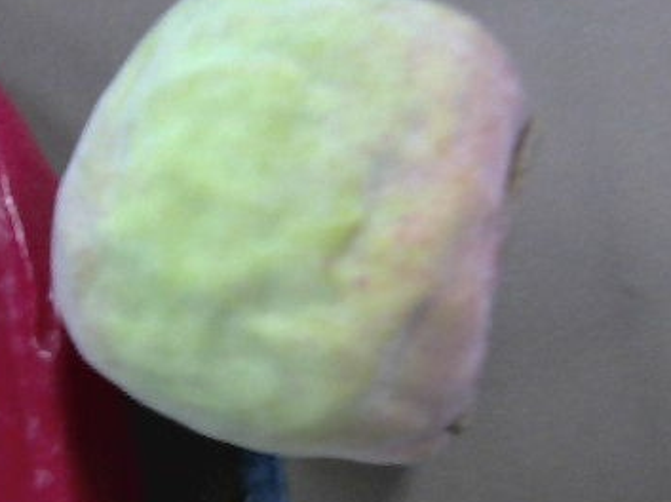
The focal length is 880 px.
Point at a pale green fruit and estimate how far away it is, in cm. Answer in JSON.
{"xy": [280, 225], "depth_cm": 10.7}
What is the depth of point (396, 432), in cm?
11.9
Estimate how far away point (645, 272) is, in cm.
17.5
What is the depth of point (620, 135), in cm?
17.6
